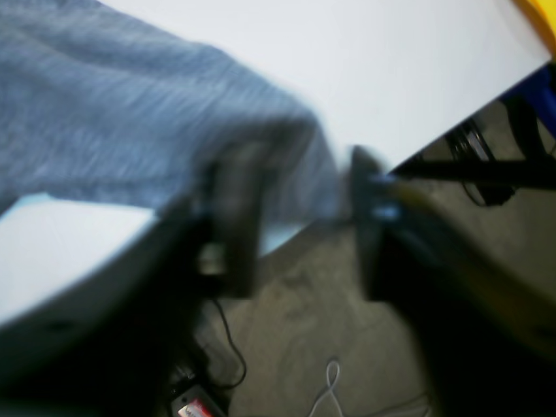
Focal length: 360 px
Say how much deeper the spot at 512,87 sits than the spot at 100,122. 0.048 metres.
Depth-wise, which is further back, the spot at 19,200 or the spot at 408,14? The spot at 408,14.
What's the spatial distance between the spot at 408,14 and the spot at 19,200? 0.208 metres.
